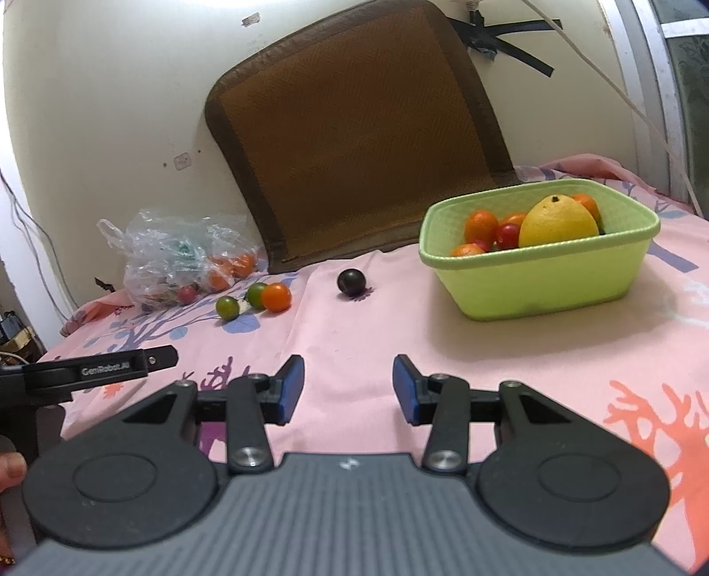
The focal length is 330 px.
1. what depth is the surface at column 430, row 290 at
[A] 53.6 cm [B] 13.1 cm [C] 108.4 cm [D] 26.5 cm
D
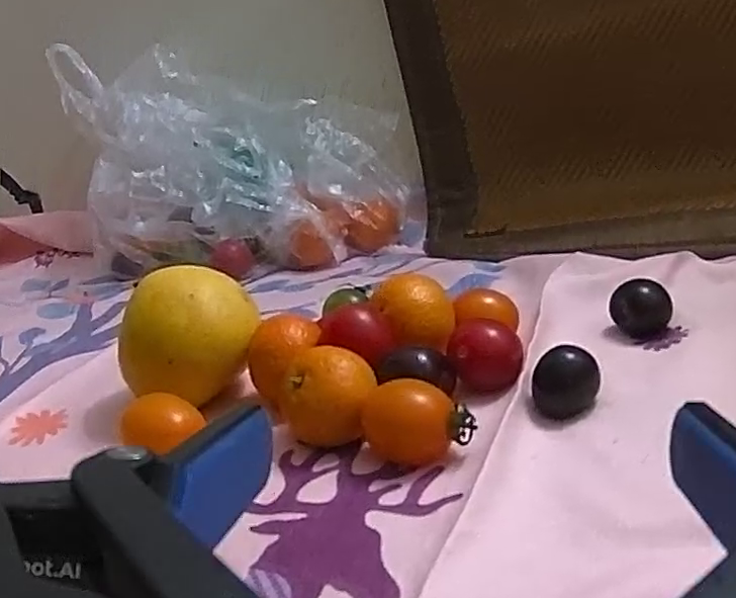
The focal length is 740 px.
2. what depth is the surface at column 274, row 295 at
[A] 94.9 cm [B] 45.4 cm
B
